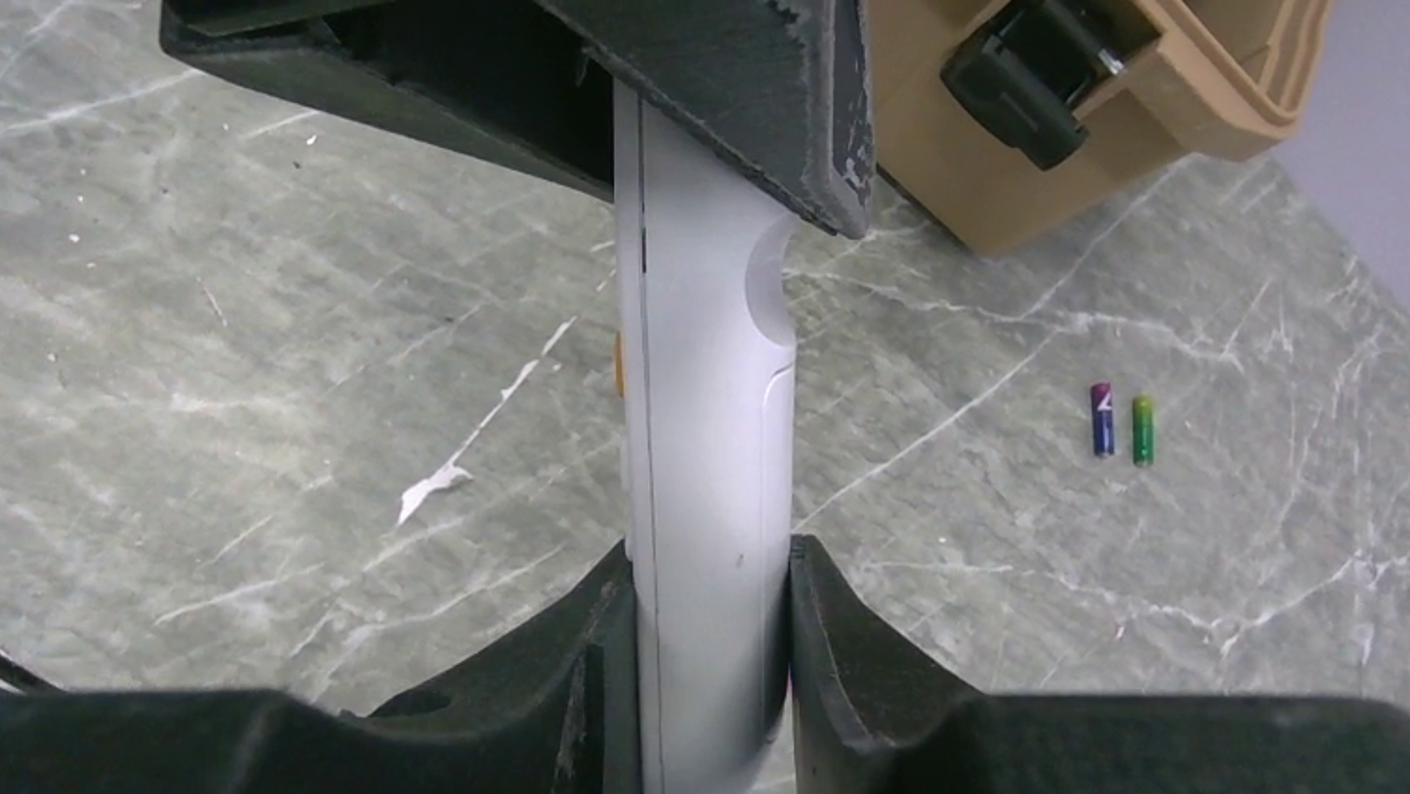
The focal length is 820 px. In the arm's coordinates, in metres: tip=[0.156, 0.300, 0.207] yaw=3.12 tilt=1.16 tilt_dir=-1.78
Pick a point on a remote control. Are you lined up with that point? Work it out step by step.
Remote control: at (703, 544)
Where the gripper would land, going straight down: (550, 607)
Gap right in the image ~ -0.017 m, ignoring height (the point only appears right of the landing spot because of the viewpoint)
Gap up in the image ~ -0.004 m
Image right, in the arm's axes = (cos(yaw), sin(yaw)) = (cos(3.12), sin(3.12)) = (-1.000, 0.022)
Image up, in the arm's axes = (-sin(yaw), cos(yaw)) = (-0.022, -1.000)
Move = gap right * image right + gap up * image up = -0.017 * (-1.000, 0.022) + (-0.004) * (-0.022, -1.000) = (0.017, 0.004) m
Goal = tip + move = (0.156, 0.300) + (0.017, 0.004) = (0.173, 0.304) m
Length of the move = sqrt(0.017**2 + 0.004**2) = 0.017 m
Lined up (within 0.02 m)? 0.017 < 0.02, so yes
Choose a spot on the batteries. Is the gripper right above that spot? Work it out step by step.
Batteries: at (1145, 431)
Where the gripper would land, going straight down: (550, 607)
Gap right in the image ~ 0.348 m
Gap up in the image ~ 0.113 m
Image right, in the arm's axes = (cos(yaw), sin(yaw)) = (cos(3.12), sin(3.12)) = (-1.000, 0.022)
Image up, in the arm's axes = (-sin(yaw), cos(yaw)) = (-0.022, -1.000)
Move = gap right * image right + gap up * image up = 0.348 * (-1.000, 0.022) + 0.113 * (-0.022, -1.000) = (-0.350, -0.105) m
Goal = tip + move = (0.156, 0.300) + (-0.350, -0.105) = (-0.194, 0.195) m
Length of the move = sqrt((-0.350)**2 + (-0.105)**2) = 0.365 m
Lined up (within 0.02 m)? 0.365 >= 0.02, so no
